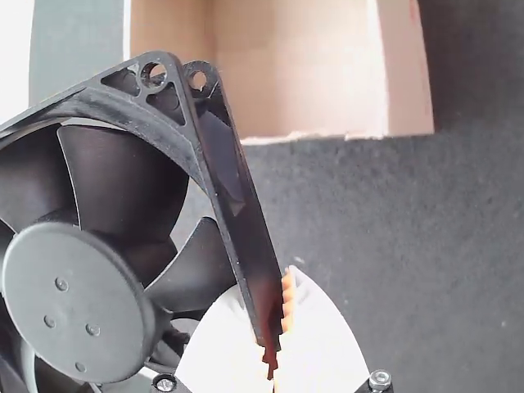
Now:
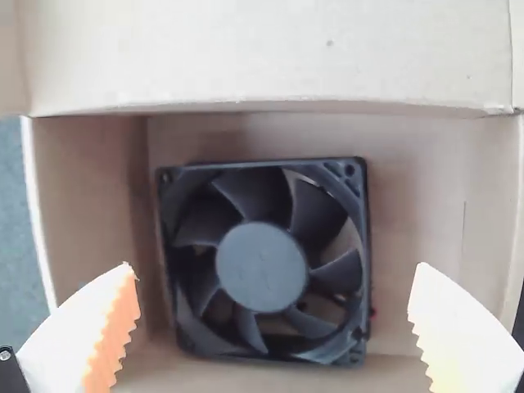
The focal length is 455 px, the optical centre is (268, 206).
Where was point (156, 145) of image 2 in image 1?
[205, 13]
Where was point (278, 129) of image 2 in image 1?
out of view
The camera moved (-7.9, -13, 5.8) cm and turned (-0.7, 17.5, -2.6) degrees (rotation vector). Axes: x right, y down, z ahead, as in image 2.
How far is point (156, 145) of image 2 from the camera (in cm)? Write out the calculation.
Match in image 1: (205, 13)
Lens distortion: too large to triangulate
Depth by eye ≈ 24.0 cm
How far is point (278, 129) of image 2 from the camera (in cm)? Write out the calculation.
Match in image 1: out of view, so can't triangulate
Depth by eye ≈ 22.0 cm
